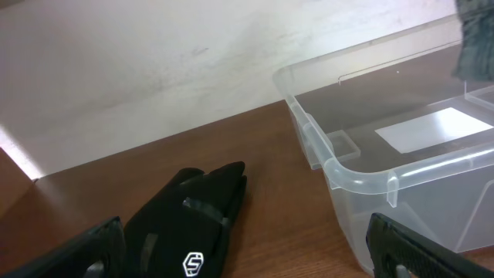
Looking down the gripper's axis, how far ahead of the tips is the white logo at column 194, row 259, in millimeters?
100 millimeters
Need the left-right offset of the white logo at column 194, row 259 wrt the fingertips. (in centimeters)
left by 5.2 centimeters
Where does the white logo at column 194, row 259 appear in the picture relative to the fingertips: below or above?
below
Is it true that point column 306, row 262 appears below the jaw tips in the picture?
yes
